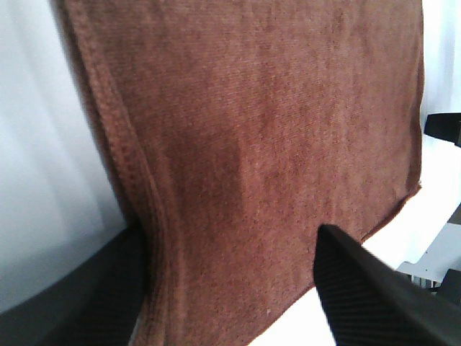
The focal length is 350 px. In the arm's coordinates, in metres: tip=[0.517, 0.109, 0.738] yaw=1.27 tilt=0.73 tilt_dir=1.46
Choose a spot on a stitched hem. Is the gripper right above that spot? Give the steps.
Stitched hem: pixel (122, 166)
Going straight down, the gripper lands at: (203, 236)
Offset right in the picture ≈ -0.030 m
Offset up in the picture ≈ 0.032 m
Picture right, in the arm's axes = (cos(yaw), sin(yaw)) = (cos(1.27), sin(1.27)) = (0.296, 0.955)
Picture up, in the arm's axes = (-sin(yaw), cos(yaw)) = (-0.955, 0.296)
Move = offset right × picture right + offset up × picture up = -0.030 × (0.296, 0.955) + 0.032 × (-0.955, 0.296) = (-0.039, -0.019) m
Target = tip + move = (0.517, 0.109) + (-0.039, -0.019) = (0.478, 0.090) m
Distance to move = √((-0.039)² + (-0.019)²) = 0.043 m
Lined up (within 0.02 m)? 0.043 ≥ 0.02, so no
